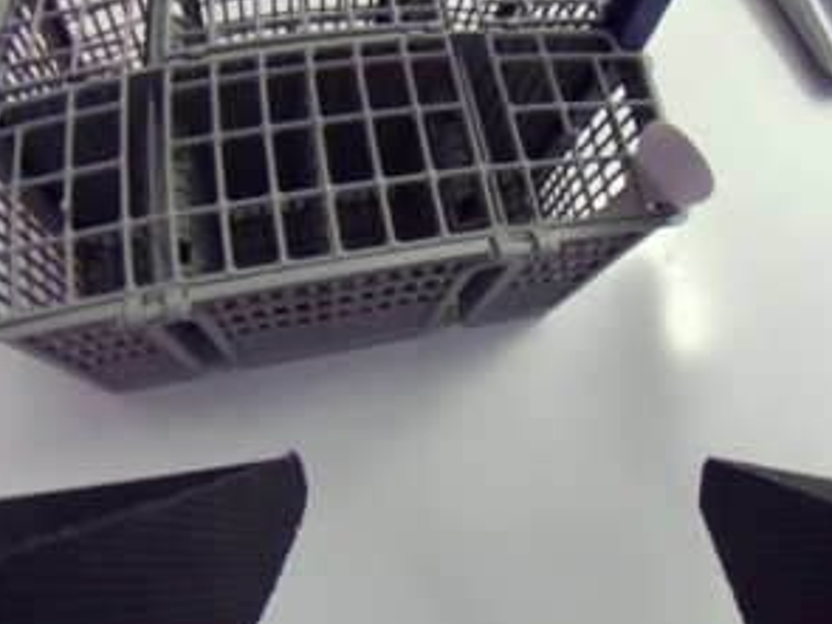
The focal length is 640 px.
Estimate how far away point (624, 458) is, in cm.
29.5
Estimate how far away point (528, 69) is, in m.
0.196
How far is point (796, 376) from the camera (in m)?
0.333
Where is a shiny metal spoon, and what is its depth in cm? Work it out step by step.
Pixel: (672, 159)
Edge pixels: (637, 138), (701, 202)
Span in the image = √((701 - 637)² + (202 - 138)²) = 91 px
Actual span ≈ 2.6 cm
Distance from the camera = focal length · actual span / span in the image = 640 · 2.6 / 91 = 18.3 cm
